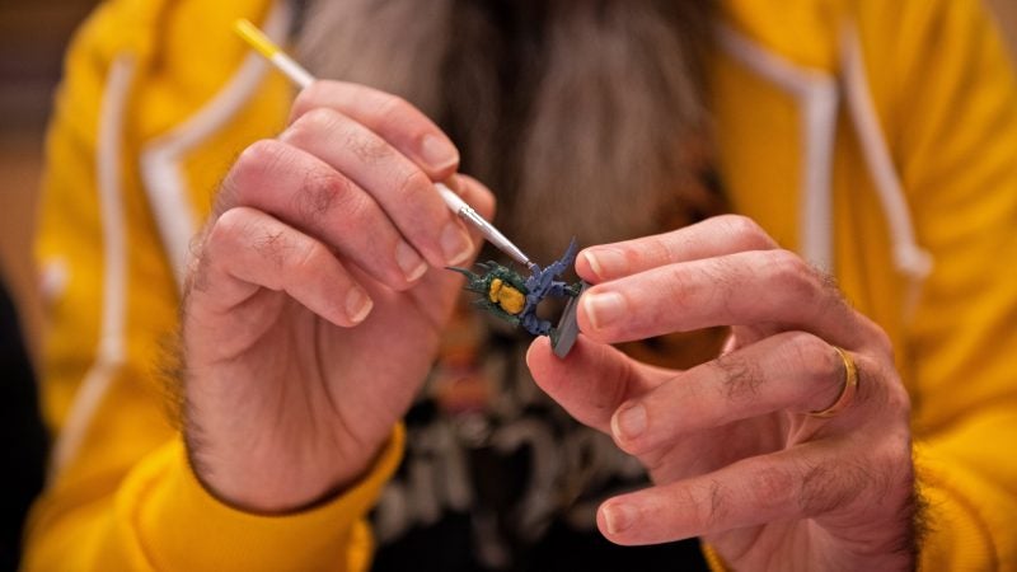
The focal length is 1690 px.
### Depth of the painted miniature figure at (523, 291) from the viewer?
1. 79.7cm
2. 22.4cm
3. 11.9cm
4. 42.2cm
4

